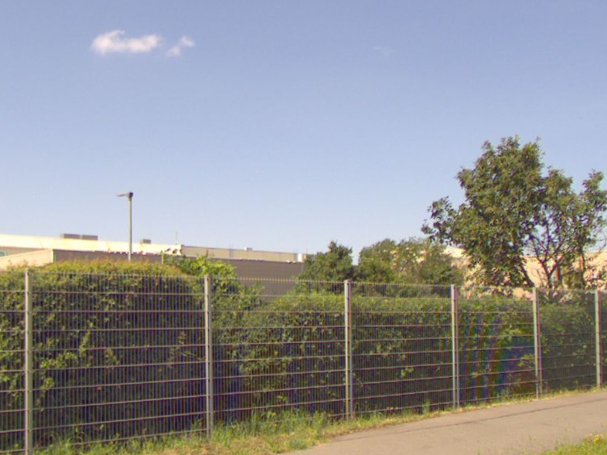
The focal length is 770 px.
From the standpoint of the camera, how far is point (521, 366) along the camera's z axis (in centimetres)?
1508

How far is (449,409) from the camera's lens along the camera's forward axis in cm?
1189

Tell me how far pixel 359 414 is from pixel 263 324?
187 centimetres

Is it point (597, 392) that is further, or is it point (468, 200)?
point (468, 200)

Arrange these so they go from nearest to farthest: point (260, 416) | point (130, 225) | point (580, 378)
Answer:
1. point (260, 416)
2. point (580, 378)
3. point (130, 225)

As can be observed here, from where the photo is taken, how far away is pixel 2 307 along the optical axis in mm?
8090

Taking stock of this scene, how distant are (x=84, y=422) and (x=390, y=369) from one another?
5.46 metres

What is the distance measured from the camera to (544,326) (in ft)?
51.7

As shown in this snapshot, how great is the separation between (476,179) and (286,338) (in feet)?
29.8

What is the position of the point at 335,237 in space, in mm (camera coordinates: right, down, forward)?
(2041, 736, 54836)

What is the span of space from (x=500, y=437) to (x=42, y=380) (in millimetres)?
5488

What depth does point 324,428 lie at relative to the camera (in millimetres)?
9894

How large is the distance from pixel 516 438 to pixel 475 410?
2190 millimetres

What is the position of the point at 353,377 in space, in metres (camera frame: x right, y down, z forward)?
(0.71, 2.08, 11.19)

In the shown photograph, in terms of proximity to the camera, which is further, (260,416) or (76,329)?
(260,416)

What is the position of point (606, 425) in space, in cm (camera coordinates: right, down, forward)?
(387, 250, 1059)

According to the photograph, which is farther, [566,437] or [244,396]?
[244,396]

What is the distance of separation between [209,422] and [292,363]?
1.98 meters

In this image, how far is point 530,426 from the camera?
1052cm

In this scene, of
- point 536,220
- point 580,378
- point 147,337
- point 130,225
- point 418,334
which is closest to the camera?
point 147,337

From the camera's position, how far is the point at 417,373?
42.4 feet

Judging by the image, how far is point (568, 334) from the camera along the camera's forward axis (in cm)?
1658

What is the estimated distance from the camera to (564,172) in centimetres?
1710
